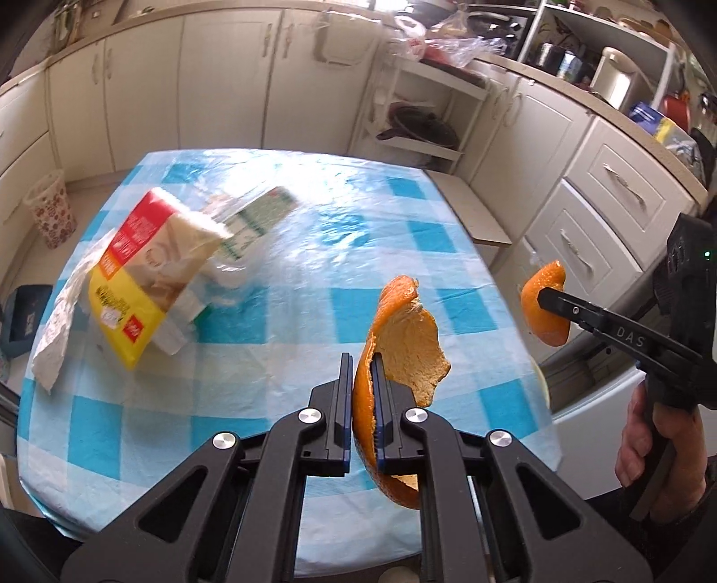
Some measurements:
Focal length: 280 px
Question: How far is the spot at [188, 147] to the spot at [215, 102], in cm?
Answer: Roughly 23.2 centimetres

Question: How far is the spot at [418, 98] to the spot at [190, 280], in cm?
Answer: Roughly 113.1 centimetres

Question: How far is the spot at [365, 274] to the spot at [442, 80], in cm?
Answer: Roughly 81.3 centimetres

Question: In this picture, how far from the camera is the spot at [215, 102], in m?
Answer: Roughly 0.759 metres

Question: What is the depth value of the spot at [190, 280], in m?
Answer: Roughly 0.146 metres

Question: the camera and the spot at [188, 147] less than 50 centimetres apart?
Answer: No

